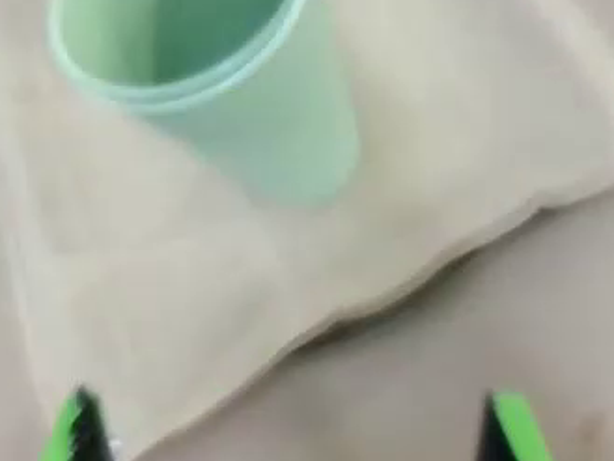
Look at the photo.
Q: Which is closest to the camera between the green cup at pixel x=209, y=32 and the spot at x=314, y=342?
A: The green cup at pixel x=209, y=32
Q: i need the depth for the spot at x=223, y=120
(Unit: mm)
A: 199 mm
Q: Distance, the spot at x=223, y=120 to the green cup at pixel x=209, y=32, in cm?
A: 7.5 cm
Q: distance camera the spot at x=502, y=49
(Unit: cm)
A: 31.5 cm
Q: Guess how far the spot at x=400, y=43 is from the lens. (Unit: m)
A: 0.332 m
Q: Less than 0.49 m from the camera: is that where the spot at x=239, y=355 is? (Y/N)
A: Y
